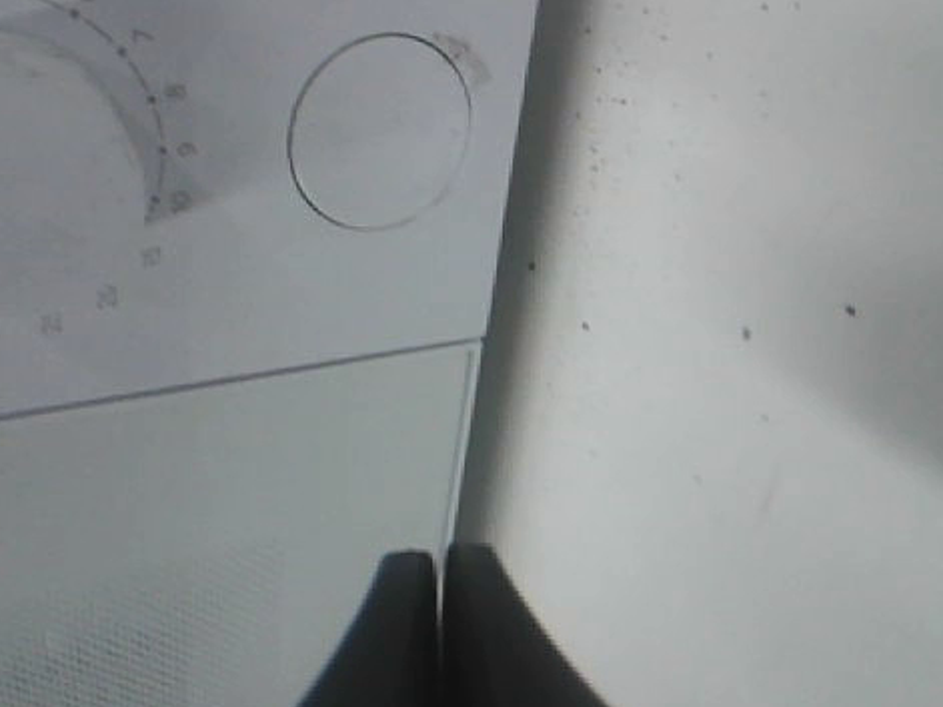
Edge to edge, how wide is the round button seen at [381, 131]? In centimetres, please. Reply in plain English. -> From the image, the width of the round button seen at [381, 131] is estimated at 3.2cm.
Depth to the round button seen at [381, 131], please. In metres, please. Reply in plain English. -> From the lens, the round button seen at [381, 131] is about 0.171m away.
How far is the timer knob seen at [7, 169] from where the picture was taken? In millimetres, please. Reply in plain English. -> The distance from the camera to the timer knob seen at [7, 169] is 134mm.
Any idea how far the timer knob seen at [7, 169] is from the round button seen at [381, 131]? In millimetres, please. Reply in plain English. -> The 3D distance between the timer knob seen at [7, 169] and the round button seen at [381, 131] comes to 62mm.
